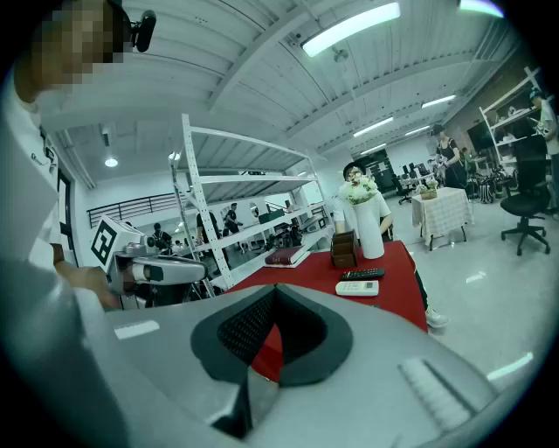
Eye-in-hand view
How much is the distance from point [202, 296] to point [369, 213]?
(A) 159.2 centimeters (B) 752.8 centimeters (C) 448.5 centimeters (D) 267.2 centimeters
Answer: A
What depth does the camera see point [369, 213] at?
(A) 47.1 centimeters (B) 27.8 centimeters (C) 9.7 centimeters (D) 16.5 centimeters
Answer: A
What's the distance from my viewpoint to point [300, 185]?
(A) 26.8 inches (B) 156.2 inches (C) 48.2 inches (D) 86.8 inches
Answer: D
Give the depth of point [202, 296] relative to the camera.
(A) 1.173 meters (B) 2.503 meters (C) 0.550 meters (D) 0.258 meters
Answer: A
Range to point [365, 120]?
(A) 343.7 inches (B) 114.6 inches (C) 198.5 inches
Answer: B
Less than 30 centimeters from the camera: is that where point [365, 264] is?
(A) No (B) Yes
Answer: A
